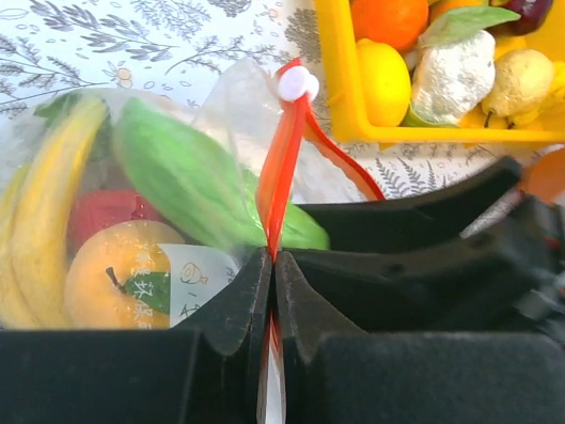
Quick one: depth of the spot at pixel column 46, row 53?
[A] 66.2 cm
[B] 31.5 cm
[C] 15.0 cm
B
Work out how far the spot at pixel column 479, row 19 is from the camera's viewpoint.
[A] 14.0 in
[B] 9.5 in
A
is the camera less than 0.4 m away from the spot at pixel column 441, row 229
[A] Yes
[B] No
A
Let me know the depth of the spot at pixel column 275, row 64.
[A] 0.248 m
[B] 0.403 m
B
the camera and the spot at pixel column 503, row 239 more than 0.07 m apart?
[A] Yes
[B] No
A
